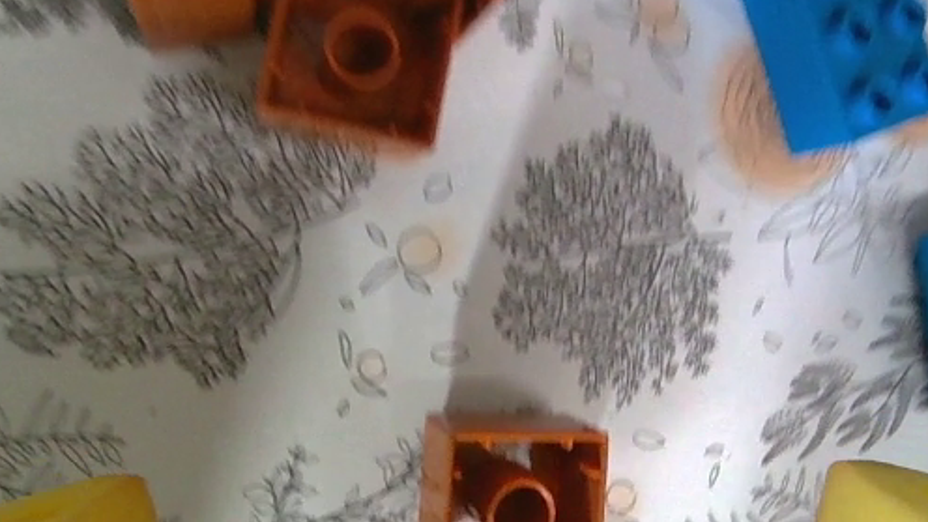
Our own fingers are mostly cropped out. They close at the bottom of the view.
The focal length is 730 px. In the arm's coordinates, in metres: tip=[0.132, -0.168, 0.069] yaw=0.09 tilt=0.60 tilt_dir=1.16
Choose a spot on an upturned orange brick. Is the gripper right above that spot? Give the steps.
Upturned orange brick: pixel (513, 509)
Spot straight below the gripper: (394, 423)
Error right in the picture: about 0.021 m
Error up in the picture: about -0.016 m
Picture right, in the arm's axes = (cos(yaw), sin(yaw)) = (cos(0.09), sin(0.09)) = (0.996, 0.090)
Picture up, in the arm's axes = (-sin(yaw), cos(yaw)) = (-0.090, 0.996)
Move = error right * picture right + error up * picture up = 0.021 * (0.996, 0.090) + (-0.016) * (-0.090, 0.996) = (0.022, -0.014) m
Goal = tip + move = (0.132, -0.168) + (0.022, -0.014) = (0.154, -0.182) m
Length of the move = sqrt(0.022^2 + (-0.014)^2) = 0.026 m
Lined up (within 0.02 m)? 0.026 >= 0.02, so no
